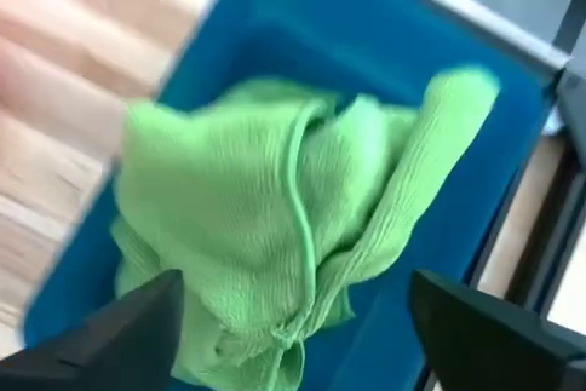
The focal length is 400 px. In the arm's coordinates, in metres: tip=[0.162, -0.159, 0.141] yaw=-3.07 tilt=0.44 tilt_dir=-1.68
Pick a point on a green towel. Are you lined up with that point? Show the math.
Green towel: at (269, 230)
Spot straight below the gripper: (278, 273)
Gap right in the image ~ -0.004 m
Gap up in the image ~ 0.017 m
Image right, in the arm's axes = (cos(yaw), sin(yaw)) = (cos(-3.07), sin(-3.07)) = (-0.997, -0.072)
Image up, in the arm's axes = (-sin(yaw), cos(yaw)) = (0.072, -0.997)
Move = gap right * image right + gap up * image up = -0.004 * (-0.997, -0.072) + 0.017 * (0.072, -0.997) = (0.005, -0.017) m
Goal = tip + move = (0.162, -0.159) + (0.005, -0.017) = (0.167, -0.176) m
Length of the move = sqrt(0.005**2 + (-0.017)**2) = 0.018 m
Lined up (within 0.02 m)? 0.018 < 0.02, so yes
